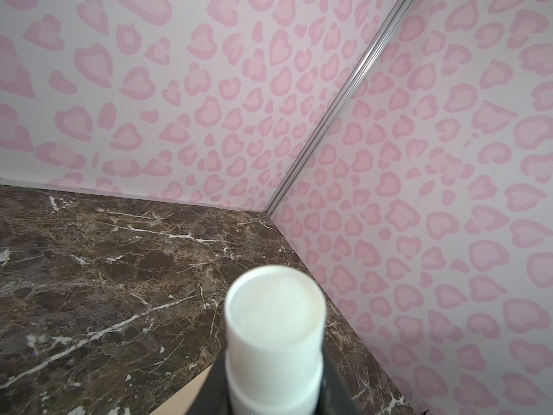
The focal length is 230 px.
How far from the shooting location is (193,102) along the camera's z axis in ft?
1.774

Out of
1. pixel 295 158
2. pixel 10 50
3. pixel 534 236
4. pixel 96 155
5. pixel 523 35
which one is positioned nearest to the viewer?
pixel 10 50

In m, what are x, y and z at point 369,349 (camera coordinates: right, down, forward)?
(0.278, 0.396, 0.701)

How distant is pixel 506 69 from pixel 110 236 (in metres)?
0.951

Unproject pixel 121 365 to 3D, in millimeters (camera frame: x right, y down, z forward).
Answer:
(-205, 196, 304)

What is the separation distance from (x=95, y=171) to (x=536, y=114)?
3.244ft

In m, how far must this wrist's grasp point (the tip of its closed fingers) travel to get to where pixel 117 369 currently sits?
0.324

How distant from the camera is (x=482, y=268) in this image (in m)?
0.567

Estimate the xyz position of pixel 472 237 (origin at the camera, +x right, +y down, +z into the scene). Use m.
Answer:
(0.481, 0.068, 0.583)

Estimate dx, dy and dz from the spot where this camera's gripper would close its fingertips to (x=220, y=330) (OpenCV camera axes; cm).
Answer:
(-10.0, 16.0, 33.2)

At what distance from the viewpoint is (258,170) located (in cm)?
80.0

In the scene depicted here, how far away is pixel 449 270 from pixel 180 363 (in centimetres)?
64.3

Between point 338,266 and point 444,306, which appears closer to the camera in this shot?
point 444,306

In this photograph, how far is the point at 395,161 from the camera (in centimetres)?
70.2

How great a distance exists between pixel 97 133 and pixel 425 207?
0.807 metres

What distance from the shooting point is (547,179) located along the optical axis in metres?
0.516

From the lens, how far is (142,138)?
1.706 feet

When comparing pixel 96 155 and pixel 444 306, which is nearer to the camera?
pixel 96 155

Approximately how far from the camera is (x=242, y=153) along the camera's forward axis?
715mm

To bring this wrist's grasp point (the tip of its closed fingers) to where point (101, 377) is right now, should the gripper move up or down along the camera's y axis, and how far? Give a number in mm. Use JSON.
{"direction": "down", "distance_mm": 147}

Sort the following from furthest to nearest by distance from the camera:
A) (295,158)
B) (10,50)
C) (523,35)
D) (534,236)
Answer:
(295,158)
(523,35)
(534,236)
(10,50)

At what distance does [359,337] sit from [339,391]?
0.769 meters

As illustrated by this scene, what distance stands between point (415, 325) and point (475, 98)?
572 millimetres

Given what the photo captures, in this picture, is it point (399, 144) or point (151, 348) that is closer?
point (151, 348)

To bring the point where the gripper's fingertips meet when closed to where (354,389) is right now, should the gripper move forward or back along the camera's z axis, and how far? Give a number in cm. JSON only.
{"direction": "back", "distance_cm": 3.1}

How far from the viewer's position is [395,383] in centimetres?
65.1

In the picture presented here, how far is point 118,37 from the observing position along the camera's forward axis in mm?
399
